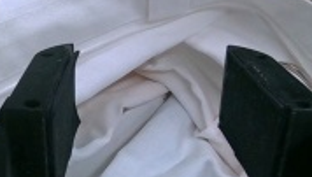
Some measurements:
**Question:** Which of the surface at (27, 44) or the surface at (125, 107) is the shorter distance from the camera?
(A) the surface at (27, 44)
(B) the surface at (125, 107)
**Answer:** (A)

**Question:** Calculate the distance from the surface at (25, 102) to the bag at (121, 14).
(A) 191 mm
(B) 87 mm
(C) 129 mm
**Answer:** (C)

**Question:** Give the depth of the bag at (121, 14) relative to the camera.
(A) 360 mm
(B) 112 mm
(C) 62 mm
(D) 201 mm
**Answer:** (D)

